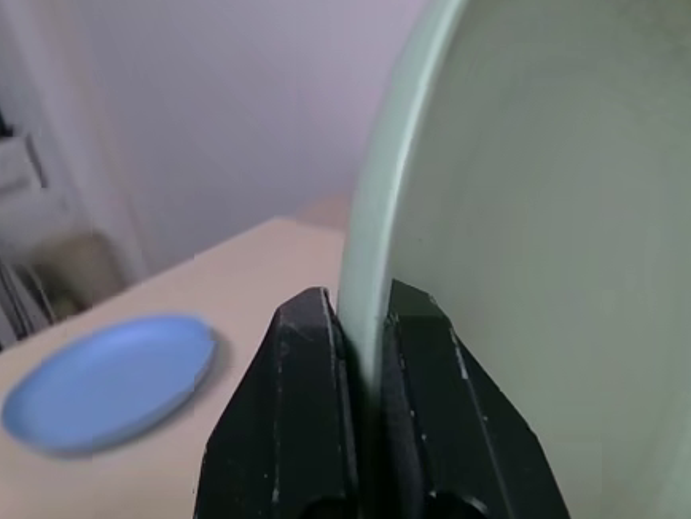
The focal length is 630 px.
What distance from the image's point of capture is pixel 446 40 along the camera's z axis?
0.258 feet

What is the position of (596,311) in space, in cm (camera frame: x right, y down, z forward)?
(6.0, 1.3, 15.7)

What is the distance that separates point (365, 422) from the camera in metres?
0.075

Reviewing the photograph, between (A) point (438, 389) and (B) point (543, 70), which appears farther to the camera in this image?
(B) point (543, 70)

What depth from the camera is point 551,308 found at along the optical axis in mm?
142

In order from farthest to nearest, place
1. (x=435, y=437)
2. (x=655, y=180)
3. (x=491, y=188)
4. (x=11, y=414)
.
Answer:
(x=11, y=414), (x=655, y=180), (x=491, y=188), (x=435, y=437)

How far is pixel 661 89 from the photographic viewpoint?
0.165 meters

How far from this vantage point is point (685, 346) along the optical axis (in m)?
0.187

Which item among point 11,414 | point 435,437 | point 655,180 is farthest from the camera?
point 11,414

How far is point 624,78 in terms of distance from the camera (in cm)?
15.5

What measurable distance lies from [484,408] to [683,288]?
142 millimetres

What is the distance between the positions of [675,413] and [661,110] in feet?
0.275

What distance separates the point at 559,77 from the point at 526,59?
13 millimetres

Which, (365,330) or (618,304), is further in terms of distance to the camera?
(618,304)

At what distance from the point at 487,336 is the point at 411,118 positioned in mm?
61

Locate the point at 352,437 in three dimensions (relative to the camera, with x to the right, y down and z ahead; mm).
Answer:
(1, 18, 64)

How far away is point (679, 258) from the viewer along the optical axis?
18.2 cm

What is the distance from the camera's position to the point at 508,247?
0.128m

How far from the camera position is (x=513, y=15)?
0.122 m

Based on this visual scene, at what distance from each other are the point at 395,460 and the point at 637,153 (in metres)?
0.128

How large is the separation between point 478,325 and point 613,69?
7.4cm

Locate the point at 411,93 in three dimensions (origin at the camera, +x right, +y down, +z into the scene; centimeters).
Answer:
(0.8, -2.0, 7.7)

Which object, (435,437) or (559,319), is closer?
(435,437)
